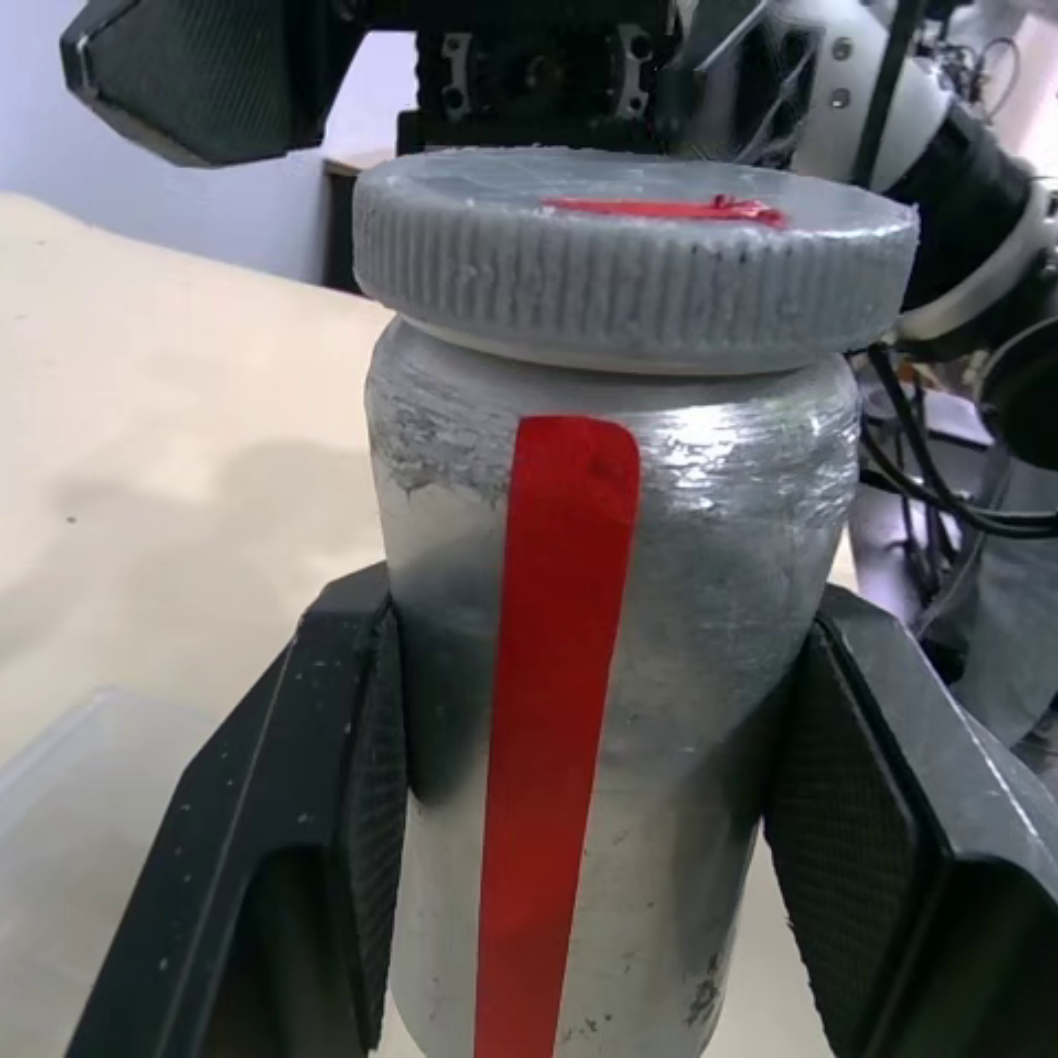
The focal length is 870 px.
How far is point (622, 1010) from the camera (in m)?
0.09
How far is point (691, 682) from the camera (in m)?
0.07
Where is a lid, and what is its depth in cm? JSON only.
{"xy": [635, 247], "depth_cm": 5.9}
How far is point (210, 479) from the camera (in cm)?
41.4
